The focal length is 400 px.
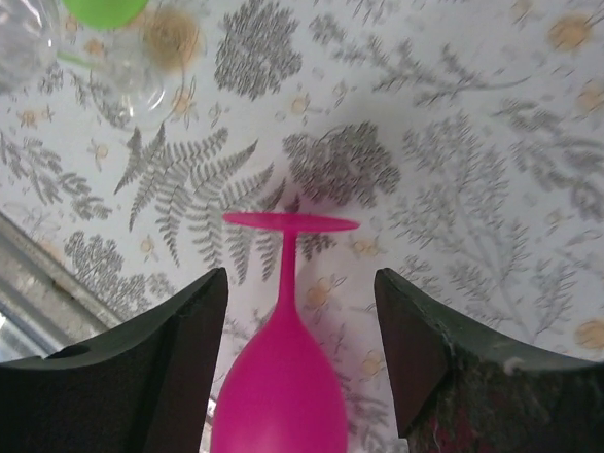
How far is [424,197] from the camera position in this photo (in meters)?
0.24

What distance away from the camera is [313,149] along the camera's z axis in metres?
0.25

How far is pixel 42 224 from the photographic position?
297mm

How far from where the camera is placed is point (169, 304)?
0.343 feet

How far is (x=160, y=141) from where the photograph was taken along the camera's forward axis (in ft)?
0.89

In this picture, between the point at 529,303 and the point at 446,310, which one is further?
the point at 529,303

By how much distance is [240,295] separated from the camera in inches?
10.80

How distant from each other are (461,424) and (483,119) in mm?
205

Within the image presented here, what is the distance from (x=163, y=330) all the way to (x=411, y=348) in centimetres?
5.9

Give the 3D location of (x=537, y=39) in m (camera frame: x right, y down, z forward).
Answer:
(0.132, -0.105, 0.222)

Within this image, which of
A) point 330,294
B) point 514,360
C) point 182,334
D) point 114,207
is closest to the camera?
point 514,360

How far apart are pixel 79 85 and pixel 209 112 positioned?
9.9 centimetres

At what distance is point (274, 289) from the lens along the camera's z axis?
0.884ft

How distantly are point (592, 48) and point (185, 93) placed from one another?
24.1cm

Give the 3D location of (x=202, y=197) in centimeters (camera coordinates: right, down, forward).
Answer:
(-6.7, -2.0, 27.1)

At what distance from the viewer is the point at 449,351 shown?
0.07 m

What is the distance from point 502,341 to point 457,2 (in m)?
0.22

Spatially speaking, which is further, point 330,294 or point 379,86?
point 330,294

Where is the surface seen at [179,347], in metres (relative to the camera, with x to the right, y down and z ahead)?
(-0.029, 0.028, 0.094)

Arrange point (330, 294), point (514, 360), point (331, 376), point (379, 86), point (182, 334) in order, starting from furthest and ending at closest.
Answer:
point (330, 294) → point (379, 86) → point (331, 376) → point (182, 334) → point (514, 360)

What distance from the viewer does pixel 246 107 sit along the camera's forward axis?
0.847ft

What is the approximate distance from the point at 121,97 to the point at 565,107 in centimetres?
27.7
